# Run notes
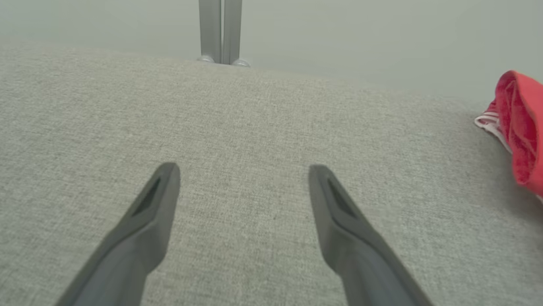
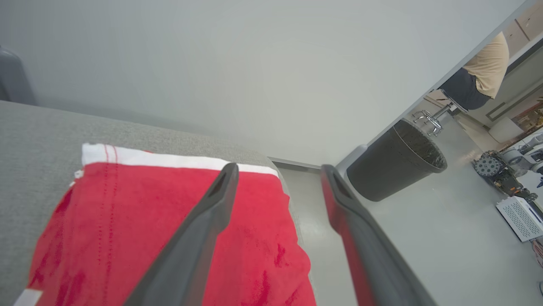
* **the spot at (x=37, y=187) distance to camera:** 163 mm
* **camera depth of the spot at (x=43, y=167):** 174 mm
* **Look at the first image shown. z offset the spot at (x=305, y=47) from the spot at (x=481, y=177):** 370 mm
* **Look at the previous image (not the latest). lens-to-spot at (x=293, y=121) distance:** 230 mm
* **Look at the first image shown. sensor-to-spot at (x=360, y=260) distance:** 79 mm
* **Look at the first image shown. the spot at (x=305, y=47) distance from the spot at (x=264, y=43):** 72 mm
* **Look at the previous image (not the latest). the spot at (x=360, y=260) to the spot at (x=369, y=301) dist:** 9 mm
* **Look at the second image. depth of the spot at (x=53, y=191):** 165 mm
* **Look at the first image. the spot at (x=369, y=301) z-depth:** 72 mm
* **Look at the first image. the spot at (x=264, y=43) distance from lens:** 584 mm
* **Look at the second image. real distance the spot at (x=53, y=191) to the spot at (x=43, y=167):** 29 mm
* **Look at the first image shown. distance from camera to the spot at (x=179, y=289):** 125 mm
